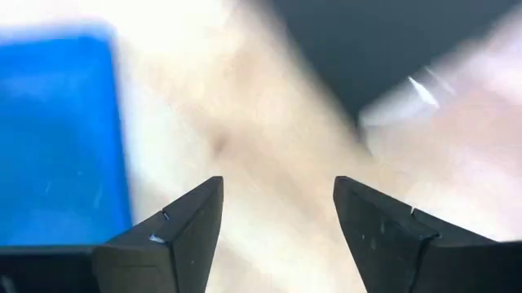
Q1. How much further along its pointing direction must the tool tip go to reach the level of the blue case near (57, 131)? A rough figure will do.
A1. About 6 centimeters.

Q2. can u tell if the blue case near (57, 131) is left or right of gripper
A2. Left.

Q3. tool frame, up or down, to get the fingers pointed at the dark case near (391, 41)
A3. Up.

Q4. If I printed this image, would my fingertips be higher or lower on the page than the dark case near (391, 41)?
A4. Lower.

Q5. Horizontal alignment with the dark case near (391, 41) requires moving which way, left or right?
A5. Right.

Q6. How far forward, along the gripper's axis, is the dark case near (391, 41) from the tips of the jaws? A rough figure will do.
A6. About 3 centimeters.

